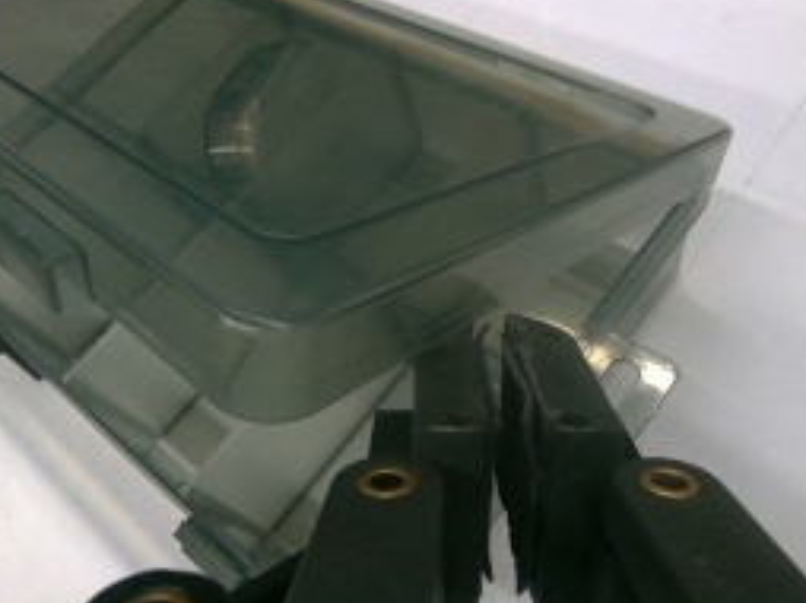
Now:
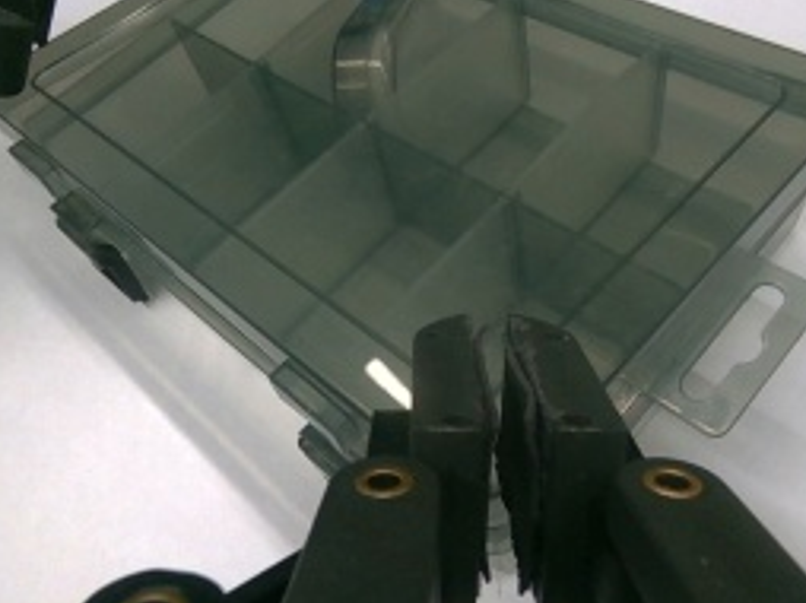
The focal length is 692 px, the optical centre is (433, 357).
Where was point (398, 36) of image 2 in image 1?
[272, 97]
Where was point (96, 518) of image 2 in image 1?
[10, 601]
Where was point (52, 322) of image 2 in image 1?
out of view
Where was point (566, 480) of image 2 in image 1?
on the gripper
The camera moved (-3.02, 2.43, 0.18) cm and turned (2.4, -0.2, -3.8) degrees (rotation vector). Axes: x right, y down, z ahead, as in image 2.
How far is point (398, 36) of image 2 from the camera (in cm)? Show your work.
In image 1: (272, 97)
Lens distortion: small
Without the rotation = (272, 97) rotated by (-2.4, 0.2, 3.8) degrees = (293, 120)
Shift in x = 293 − 398 = -105 px
Pixels from centre = 293 − 433 = -140 px
Depth = (focal length × move right − pixels from centre × move ahead) ÷ shift = (692 × (-3.02) − (-140) × 0.18) ÷ (-105) = (-2089.84 − (-25.2)) ÷ (-105) = -2064.64 ÷ (-105) = 19.7 cm
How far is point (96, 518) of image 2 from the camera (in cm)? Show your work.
In image 1: (10, 601)
Lens distortion: small
Without the rotation = (10, 601) rotated by (-2.4, 0.2, 3.8) degrees = (-9, 604)
Shift in x = -9 − 96 = -105 px
Pixels from centre = -9 − 433 = -442 px
Depth = (focal length × move right − pixels from centre × move ahead) ÷ shift = (692 × (-3.02) − (-442) × 0.18) ÷ (-105) = (-2089.84 − (-79.56)) ÷ (-105) = -2010.28 ÷ (-105) = 19.1 cm
